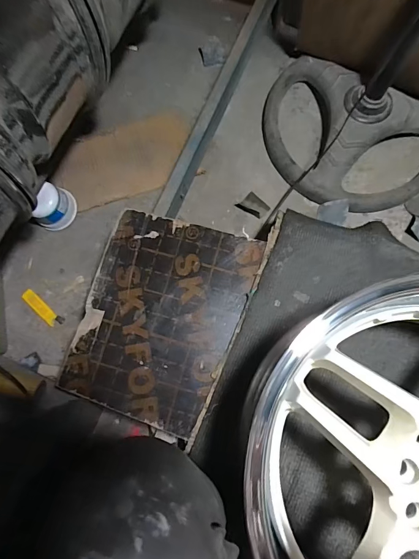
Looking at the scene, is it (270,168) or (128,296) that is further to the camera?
(270,168)

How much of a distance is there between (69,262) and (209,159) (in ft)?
1.261

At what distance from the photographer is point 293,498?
472mm

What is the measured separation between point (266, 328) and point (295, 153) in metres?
0.457

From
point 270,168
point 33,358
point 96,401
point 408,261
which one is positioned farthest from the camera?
point 270,168

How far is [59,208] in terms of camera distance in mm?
722

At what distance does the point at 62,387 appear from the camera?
0.537m

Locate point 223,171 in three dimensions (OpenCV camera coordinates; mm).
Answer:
(32, -243, 793)

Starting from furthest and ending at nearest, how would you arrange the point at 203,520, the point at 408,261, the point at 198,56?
the point at 198,56 → the point at 408,261 → the point at 203,520

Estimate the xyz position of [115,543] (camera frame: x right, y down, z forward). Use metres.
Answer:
(-0.049, 0.137, 0.183)

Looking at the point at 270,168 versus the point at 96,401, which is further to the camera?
the point at 270,168

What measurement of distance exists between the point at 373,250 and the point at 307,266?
129mm

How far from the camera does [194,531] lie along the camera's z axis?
20.1cm

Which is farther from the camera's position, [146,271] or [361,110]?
[361,110]

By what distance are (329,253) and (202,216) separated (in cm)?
31.4

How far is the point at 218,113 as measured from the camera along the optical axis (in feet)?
2.333

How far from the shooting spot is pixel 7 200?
0.461 meters

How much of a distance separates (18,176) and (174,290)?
26.3 cm

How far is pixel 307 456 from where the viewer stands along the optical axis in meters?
0.484

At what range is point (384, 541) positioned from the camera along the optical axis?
31.4cm

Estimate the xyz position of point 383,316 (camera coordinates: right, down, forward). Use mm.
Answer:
(195, 42, 395)

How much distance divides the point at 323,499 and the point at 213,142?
708mm

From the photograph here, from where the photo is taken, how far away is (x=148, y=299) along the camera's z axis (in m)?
0.559
